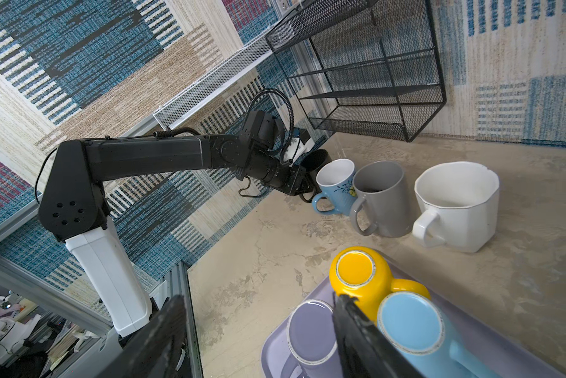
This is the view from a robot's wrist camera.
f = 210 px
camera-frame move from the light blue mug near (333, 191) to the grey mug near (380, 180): 8 centimeters to the right, 2 centimeters up and 3 centimeters back
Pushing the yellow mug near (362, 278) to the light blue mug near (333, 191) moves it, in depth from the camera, farther
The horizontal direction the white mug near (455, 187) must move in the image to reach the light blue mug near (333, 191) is left.
